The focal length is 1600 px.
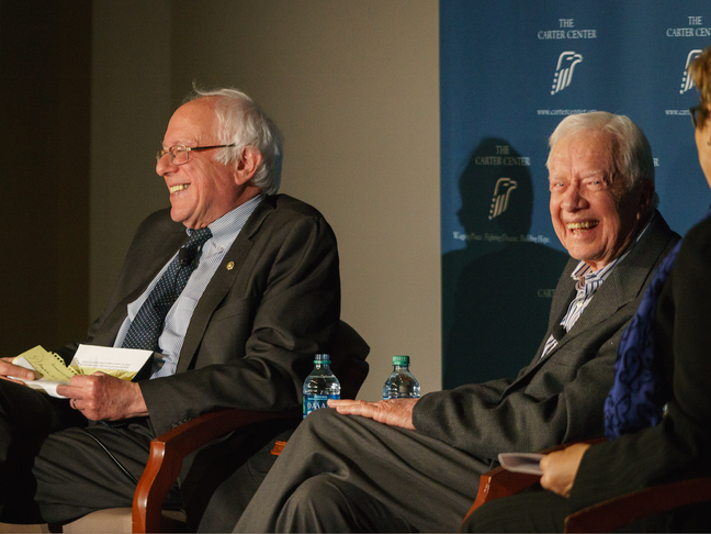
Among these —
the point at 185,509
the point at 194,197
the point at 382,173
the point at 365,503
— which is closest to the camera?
the point at 365,503

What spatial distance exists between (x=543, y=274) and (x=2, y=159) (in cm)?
320

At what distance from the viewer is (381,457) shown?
3.89 m

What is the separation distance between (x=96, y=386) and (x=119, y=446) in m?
0.35

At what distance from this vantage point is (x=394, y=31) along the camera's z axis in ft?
24.5

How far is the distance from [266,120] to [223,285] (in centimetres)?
86

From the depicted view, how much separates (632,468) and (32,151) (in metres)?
6.54

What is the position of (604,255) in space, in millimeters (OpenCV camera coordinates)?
(678, -31, 4368)

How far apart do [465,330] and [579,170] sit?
239 centimetres

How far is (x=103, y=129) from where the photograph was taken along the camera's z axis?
894cm

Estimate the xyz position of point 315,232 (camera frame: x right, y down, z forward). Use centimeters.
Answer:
(-13, -11, 525)

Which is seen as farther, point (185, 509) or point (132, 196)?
point (132, 196)

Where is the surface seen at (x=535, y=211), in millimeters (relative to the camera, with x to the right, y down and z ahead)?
(730, -224, 6478)

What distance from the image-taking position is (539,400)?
386 centimetres

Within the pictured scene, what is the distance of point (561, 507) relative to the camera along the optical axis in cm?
285

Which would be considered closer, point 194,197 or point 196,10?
point 194,197

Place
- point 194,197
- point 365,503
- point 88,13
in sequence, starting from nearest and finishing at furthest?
point 365,503, point 194,197, point 88,13

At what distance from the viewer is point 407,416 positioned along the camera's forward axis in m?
3.99

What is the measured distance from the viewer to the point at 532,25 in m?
6.53

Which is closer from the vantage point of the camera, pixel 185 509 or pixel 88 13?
pixel 185 509

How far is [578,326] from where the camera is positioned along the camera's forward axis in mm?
4052

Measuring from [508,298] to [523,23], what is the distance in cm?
112

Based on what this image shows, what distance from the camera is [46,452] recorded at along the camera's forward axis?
4.81m
